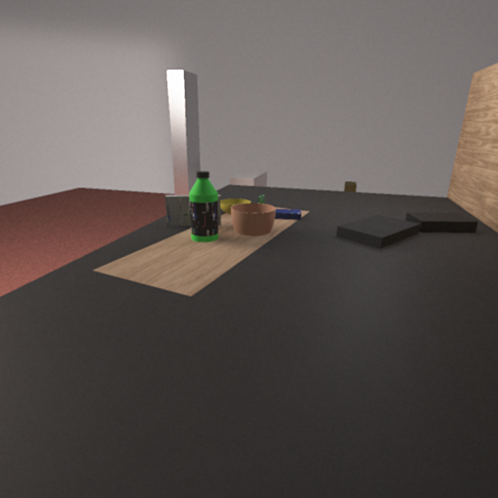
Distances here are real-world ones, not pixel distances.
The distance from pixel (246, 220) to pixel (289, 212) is 21.8 centimeters.
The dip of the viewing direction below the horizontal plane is 20 degrees.
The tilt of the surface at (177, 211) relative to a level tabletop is 90 degrees.
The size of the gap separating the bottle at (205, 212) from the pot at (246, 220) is 4.8 centimeters.
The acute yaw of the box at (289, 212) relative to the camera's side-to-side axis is 6 degrees.
